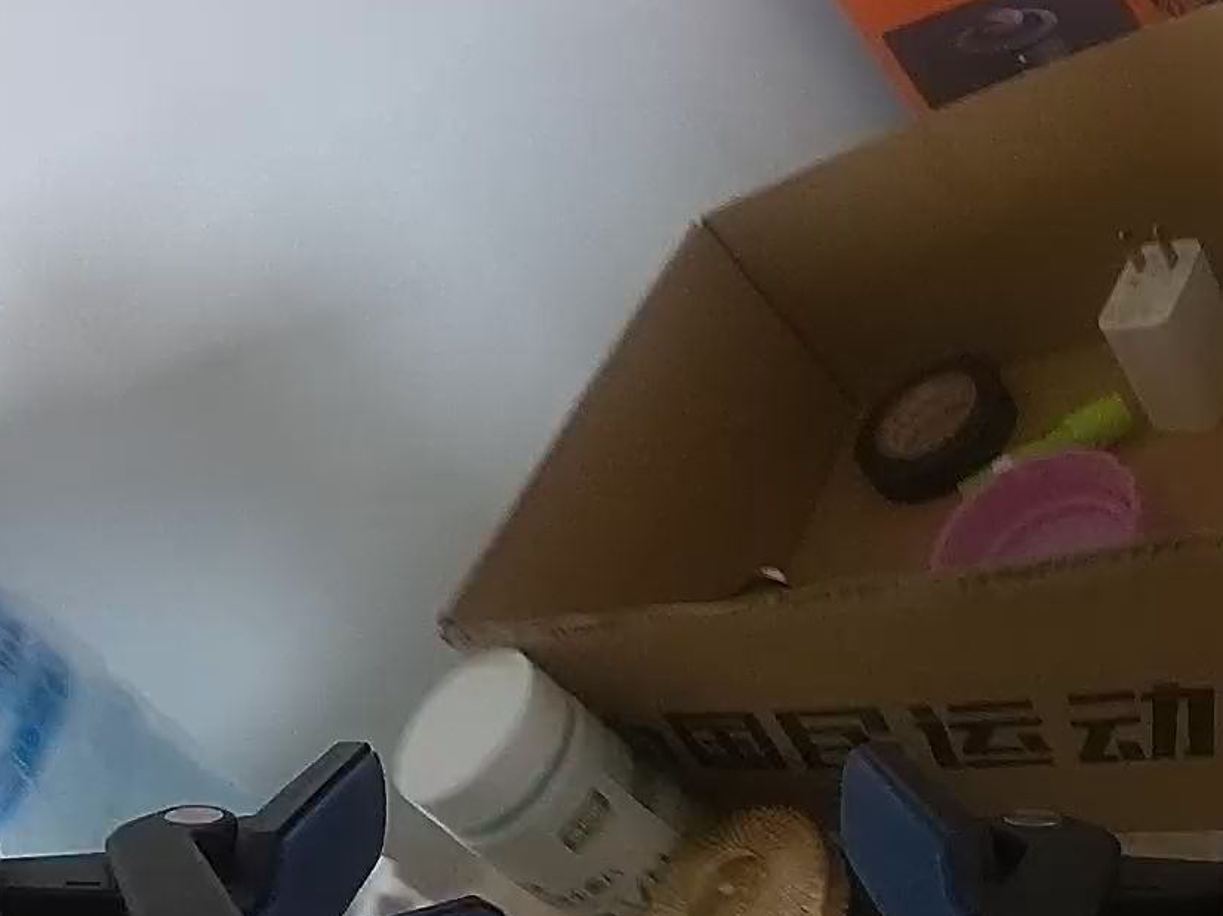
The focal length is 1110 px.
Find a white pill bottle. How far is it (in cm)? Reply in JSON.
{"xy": [544, 795], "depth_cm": 27.4}
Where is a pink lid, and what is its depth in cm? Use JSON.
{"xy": [1047, 514], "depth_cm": 32.6}
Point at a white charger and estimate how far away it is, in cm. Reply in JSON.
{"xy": [1173, 344], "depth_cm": 30.0}
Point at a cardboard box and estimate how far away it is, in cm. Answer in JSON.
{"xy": [1143, 662], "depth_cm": 18.0}
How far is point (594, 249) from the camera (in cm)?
117.9
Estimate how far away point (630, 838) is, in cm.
28.9
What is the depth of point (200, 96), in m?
0.91
